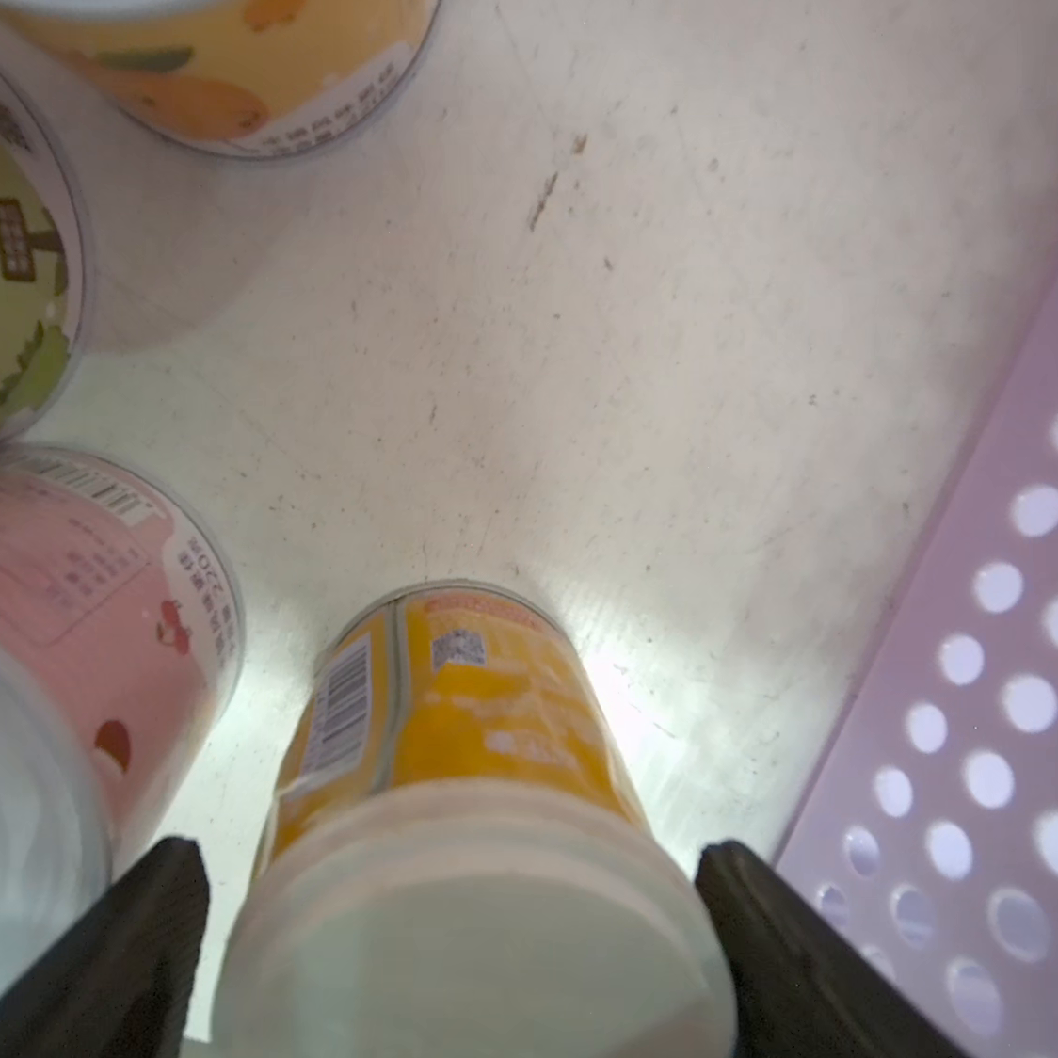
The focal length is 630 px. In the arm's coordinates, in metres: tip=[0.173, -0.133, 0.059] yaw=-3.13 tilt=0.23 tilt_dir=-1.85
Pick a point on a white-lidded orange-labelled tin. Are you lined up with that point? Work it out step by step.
White-lidded orange-labelled tin: pixel (472, 938)
Going straight down, the gripper lands at: (444, 876)
Gap right in the image ≈ 0.001 m
Gap up in the image ≈ 0.014 m (measured in the arm's xy plane; from this camera angle, the point appears below the landing spot)
Image right, in the arm's axes = (cos(yaw), sin(yaw)) = (cos(-3.13), sin(-3.13)) = (-1.000, -0.012)
Image up, in the arm's axes = (-sin(yaw), cos(yaw)) = (0.012, -1.000)
Move = gap right × image right + gap up × image up = 0.001 × (-1.000, -0.012) + 0.014 × (0.012, -1.000) = (-0.001, -0.014) m
Target = tip + move = (0.173, -0.133) + (-0.001, -0.014) = (0.172, -0.147) m
Length of the move = √((-0.001)² + (-0.014)²) = 0.014 m
Lined up (within 0.02 m)? 0.014 < 0.02, so yes
